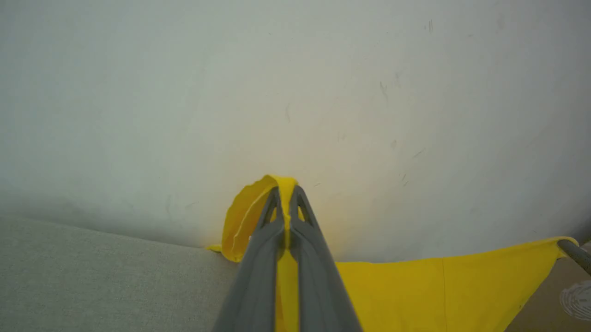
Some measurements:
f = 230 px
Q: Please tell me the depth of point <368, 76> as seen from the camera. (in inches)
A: about 12.2 in
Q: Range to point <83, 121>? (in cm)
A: about 30.1 cm
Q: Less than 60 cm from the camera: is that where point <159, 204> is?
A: yes
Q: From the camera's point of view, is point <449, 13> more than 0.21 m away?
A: yes
